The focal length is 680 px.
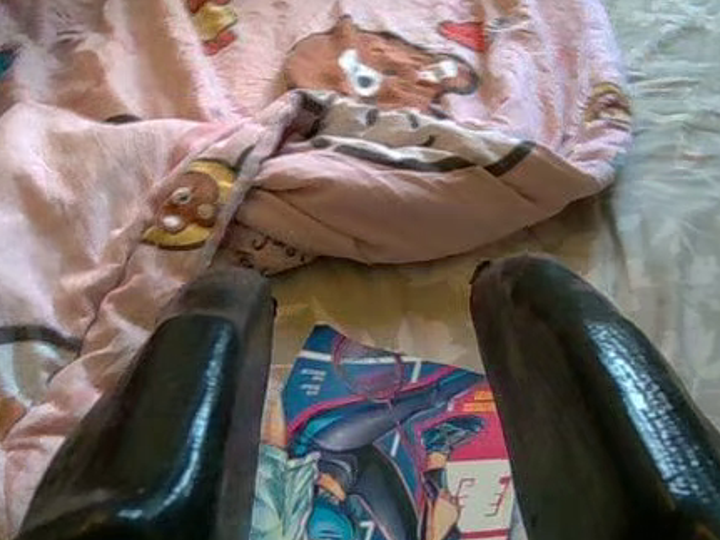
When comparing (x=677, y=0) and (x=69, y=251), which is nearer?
(x=69, y=251)

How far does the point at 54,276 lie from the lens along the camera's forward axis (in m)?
0.427

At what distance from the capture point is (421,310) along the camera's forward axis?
0.478m

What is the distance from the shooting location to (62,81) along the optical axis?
0.654 meters

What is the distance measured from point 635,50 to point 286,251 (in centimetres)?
50.6

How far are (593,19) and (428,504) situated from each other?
0.581 m

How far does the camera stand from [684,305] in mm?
483

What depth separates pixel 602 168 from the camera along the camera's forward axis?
51.0 cm

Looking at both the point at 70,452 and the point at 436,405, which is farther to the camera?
the point at 436,405

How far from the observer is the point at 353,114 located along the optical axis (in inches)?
20.86

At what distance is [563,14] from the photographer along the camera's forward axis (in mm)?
739

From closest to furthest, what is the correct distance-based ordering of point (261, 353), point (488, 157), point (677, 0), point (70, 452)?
point (70, 452) → point (261, 353) → point (488, 157) → point (677, 0)

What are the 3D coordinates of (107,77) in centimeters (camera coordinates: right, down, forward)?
(-23.9, -18.1, 63.6)

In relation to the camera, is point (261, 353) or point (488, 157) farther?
point (488, 157)

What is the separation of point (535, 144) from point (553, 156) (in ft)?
0.050

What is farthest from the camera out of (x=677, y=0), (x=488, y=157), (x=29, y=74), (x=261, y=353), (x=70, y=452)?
(x=677, y=0)

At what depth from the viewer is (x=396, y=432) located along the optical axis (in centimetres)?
39.6

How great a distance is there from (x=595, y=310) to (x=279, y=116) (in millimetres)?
449

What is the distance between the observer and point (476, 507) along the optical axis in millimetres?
365

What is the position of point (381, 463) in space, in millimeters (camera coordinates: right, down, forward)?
(12, 111, 382)

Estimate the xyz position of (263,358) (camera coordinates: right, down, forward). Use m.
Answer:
(-0.013, 0.012, 0.087)

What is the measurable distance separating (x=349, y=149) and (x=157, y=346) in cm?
42.2

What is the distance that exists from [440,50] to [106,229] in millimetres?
422
